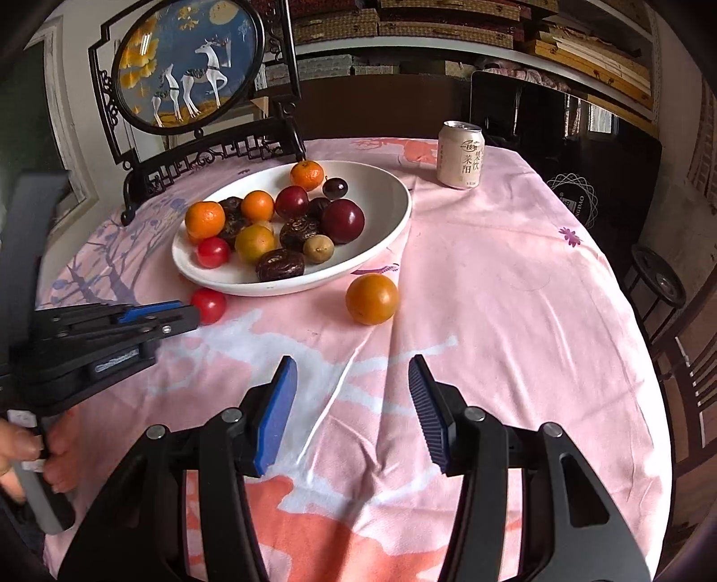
From the viewpoint of this photo, the loose orange-yellow fruit is 18.3 centimeters away.
Given the beverage can and the loose red tomato, the farther one from the lens is the beverage can.
Taking depth into account, the loose red tomato at pixel (210, 305) and the white plate at pixel (385, 215) are 18.7 centimeters apart.
The segment joining the beverage can at pixel (460, 154) and the loose orange-yellow fruit at pixel (371, 298) has a length of 26.0 centimeters.
The span of the loose orange-yellow fruit from edge to edge is 3.8 centimeters.
As for the white plate and the pink floral cloth, the farther away is the white plate.
